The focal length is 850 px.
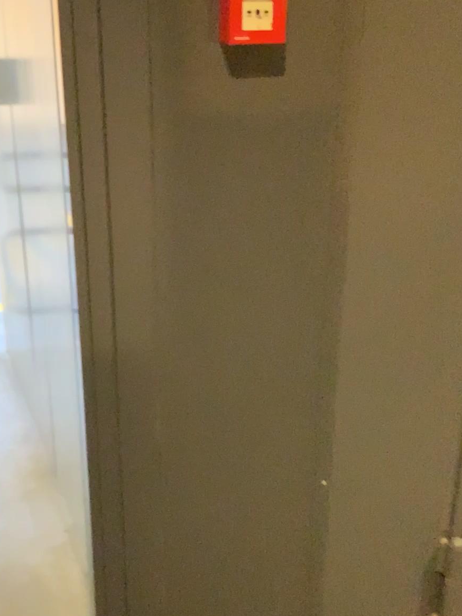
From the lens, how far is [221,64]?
129 cm

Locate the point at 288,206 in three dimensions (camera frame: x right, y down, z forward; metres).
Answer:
(0.09, -0.17, 1.41)

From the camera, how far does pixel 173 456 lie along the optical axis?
4.90 ft

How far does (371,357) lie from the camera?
1597 mm

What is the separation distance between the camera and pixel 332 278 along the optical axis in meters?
1.50

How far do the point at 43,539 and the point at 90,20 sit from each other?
69.3 inches

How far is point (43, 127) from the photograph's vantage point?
3517mm

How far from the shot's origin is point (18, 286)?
11.9ft

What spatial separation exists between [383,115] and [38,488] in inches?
73.3

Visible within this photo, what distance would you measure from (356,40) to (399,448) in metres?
0.78

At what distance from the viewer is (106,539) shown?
150 centimetres

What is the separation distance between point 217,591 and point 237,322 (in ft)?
1.83

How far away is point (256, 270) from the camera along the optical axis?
143cm

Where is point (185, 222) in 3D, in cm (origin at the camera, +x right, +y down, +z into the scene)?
(-7, -13, 136)

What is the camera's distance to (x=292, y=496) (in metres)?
1.61

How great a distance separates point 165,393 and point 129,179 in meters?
0.37

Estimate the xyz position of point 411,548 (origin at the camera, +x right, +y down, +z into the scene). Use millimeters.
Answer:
(386, 513, 1802)
